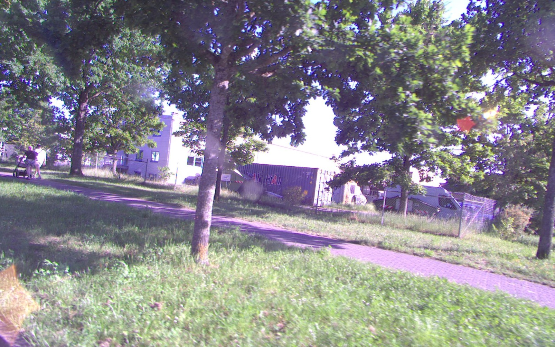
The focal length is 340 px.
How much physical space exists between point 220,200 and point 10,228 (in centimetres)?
1095

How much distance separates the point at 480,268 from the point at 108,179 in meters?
22.8

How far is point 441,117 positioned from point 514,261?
18.6 feet

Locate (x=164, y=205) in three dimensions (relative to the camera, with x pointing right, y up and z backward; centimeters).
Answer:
(-421, -116, -1291)

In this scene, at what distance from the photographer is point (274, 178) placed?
29.8 metres

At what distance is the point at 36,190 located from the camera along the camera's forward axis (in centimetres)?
1186

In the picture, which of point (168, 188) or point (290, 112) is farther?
point (168, 188)

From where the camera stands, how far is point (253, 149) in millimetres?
21668

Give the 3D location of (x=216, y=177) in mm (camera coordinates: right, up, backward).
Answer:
(-915, -61, -5240)

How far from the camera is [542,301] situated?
518cm

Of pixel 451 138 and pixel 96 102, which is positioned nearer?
pixel 451 138

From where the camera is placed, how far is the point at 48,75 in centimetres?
1384

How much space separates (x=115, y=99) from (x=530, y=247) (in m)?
23.6

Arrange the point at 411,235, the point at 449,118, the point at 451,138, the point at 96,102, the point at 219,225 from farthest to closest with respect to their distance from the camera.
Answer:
the point at 96,102, the point at 451,138, the point at 411,235, the point at 219,225, the point at 449,118

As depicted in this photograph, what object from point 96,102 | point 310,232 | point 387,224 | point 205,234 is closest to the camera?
point 205,234

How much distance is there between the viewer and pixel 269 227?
9954 mm

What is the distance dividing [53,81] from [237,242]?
11.6 m

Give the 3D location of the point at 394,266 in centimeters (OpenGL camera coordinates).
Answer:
(217, -166, -615)

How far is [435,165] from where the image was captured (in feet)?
43.0

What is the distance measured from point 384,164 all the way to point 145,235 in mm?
12426

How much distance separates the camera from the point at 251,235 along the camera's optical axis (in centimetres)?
776

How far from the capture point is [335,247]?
7896mm

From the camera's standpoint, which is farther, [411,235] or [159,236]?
[411,235]
